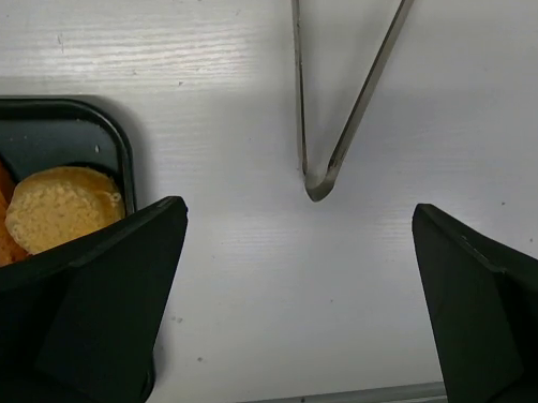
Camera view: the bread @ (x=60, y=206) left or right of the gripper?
Left.
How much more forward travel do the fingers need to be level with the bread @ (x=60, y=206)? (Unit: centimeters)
~5.8 centimeters.
